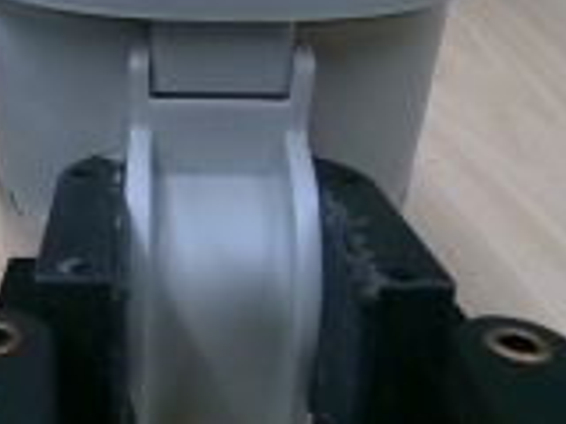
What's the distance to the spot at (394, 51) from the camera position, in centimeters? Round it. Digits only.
11
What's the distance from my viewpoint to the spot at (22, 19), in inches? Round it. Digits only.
4
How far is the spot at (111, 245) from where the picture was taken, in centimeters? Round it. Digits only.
8
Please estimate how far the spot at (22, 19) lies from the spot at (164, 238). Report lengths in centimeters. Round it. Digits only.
3
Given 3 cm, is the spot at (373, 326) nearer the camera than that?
no
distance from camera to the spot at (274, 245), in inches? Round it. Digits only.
4
